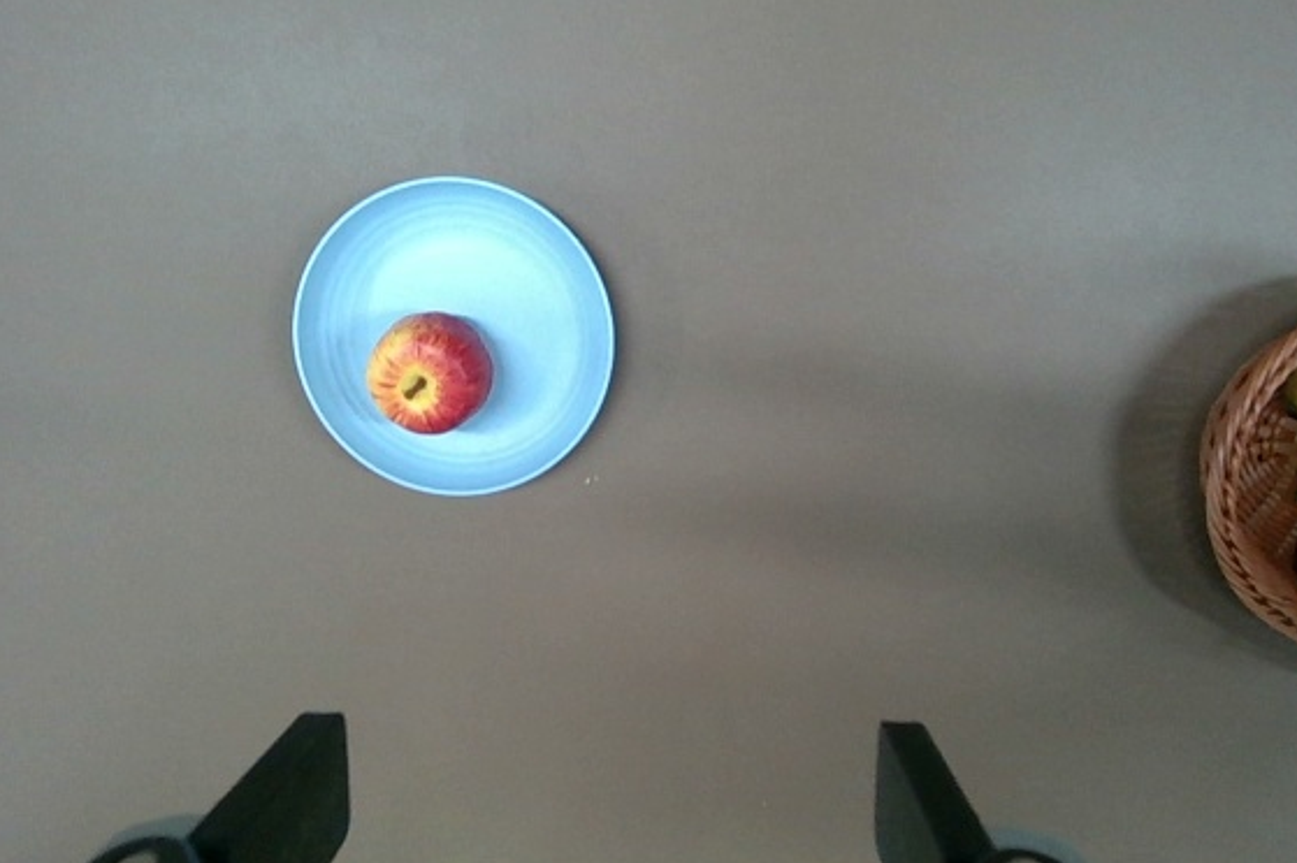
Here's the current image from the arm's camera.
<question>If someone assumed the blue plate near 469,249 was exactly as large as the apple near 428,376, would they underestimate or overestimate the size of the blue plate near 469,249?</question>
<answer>underestimate</answer>
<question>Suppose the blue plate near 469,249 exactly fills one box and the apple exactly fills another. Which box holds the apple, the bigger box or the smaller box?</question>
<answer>the smaller box</answer>
